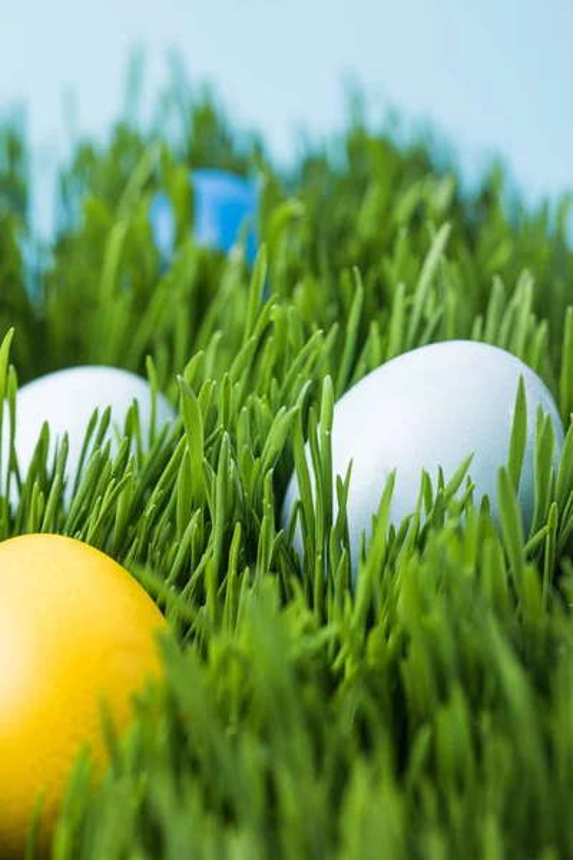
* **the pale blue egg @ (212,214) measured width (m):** 0.043
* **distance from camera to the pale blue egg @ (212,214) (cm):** 63.3
